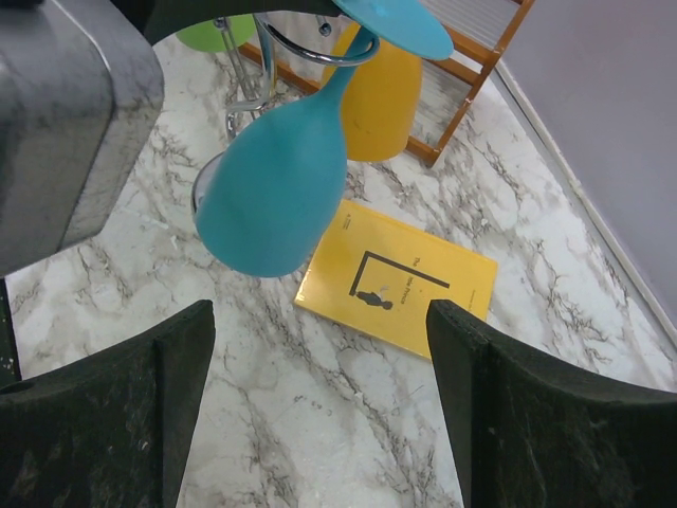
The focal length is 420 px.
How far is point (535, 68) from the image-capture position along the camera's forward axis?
24.73 inches

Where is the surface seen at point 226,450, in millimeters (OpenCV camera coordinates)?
(-114, 194, 414)

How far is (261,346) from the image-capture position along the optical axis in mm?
456

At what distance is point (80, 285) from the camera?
0.45 meters

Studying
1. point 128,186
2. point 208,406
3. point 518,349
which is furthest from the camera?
point 128,186

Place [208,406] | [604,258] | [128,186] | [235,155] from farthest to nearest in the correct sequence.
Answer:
[604,258] > [128,186] > [208,406] > [235,155]

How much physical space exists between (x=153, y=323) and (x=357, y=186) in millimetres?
295

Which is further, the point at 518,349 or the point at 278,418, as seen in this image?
the point at 278,418

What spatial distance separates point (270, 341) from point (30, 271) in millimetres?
273

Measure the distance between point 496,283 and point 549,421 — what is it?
0.49 meters

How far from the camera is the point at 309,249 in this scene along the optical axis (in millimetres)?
274

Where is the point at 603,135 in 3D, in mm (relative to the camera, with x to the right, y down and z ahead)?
(360, -164, 563)

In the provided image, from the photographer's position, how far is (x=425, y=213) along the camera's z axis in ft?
1.80

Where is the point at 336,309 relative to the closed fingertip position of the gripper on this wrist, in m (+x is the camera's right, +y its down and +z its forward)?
(0.003, 0.042, 0.323)

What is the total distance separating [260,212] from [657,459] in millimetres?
210

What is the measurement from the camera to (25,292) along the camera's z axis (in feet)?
1.45

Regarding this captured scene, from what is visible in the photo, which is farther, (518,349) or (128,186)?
(128,186)

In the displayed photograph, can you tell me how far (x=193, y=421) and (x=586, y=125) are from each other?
64.6cm

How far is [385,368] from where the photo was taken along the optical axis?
0.47 m

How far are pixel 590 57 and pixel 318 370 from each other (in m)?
0.53

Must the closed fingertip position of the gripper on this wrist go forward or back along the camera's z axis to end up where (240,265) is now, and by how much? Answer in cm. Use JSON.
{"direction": "forward", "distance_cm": 11.2}

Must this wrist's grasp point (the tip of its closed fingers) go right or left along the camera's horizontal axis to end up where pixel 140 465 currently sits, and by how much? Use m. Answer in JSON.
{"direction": "left", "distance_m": 0.038}

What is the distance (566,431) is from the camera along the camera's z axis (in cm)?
6.2

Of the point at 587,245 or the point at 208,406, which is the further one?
the point at 587,245

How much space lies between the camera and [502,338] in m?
0.10

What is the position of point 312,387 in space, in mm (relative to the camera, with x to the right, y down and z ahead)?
(-30, 142, 448)

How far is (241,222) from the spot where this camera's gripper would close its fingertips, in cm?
11.2
